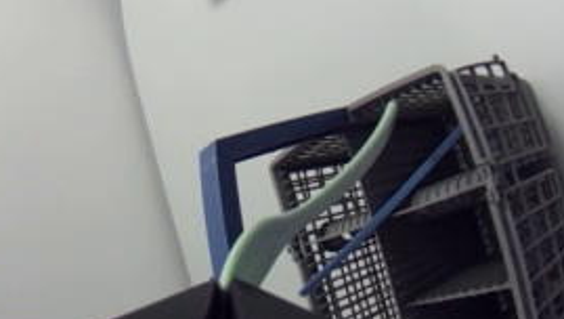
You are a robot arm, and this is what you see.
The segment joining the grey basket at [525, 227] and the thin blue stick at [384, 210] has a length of three inches.
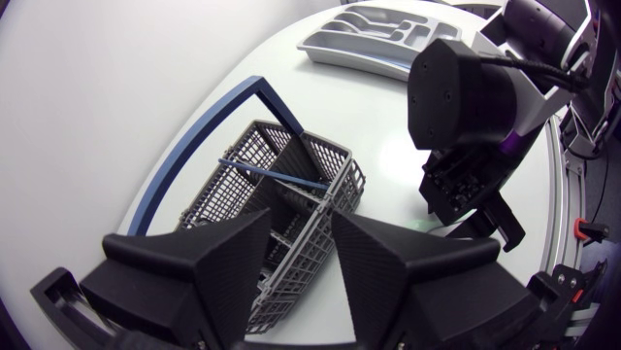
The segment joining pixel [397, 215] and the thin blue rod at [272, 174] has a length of seven inches.
